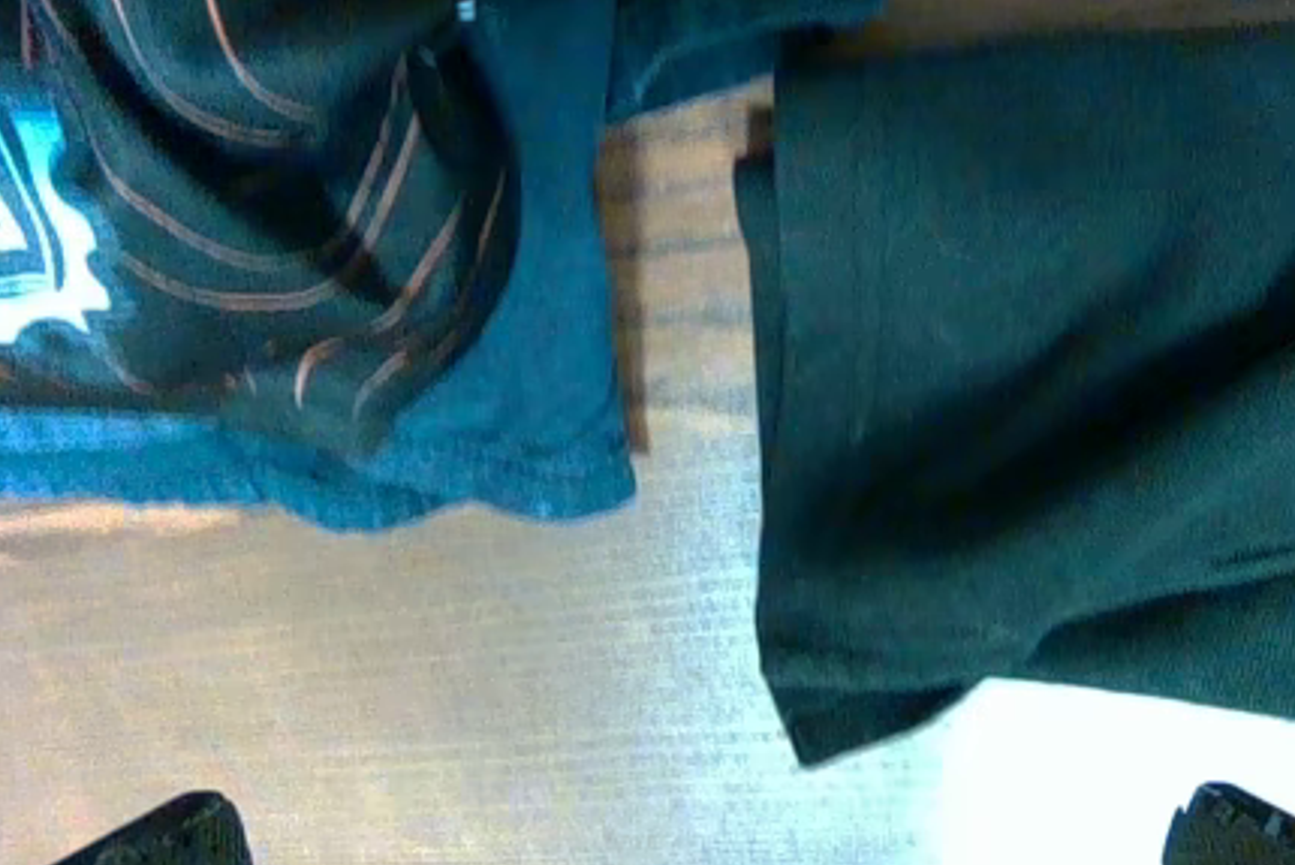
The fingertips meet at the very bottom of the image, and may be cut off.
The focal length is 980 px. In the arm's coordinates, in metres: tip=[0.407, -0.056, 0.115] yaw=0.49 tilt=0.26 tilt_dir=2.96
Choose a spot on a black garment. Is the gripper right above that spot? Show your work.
Black garment: at (1215, 290)
Going straight down, the gripper lands at: (819, 491)
Gap right in the image ≈ 0.072 m
Gap up in the image ≈ 0.044 m
Image right, in the arm's axes = (cos(yaw), sin(yaw)) = (cos(0.49), sin(0.49)) = (0.882, 0.471)
Image up, in the arm's axes = (-sin(yaw), cos(yaw)) = (-0.471, 0.882)
Move = gap right × image right + gap up × image up = 0.072 × (0.882, 0.471) + 0.044 × (-0.471, 0.882) = (0.043, 0.073) m
Target = tip + move = (0.407, -0.056) + (0.043, 0.073) = (0.450, 0.017) m
Distance to move = √(0.043² + 0.073²) = 0.085 m
Lined up (within 0.02 m)? 0.085 ≥ 0.02, so no
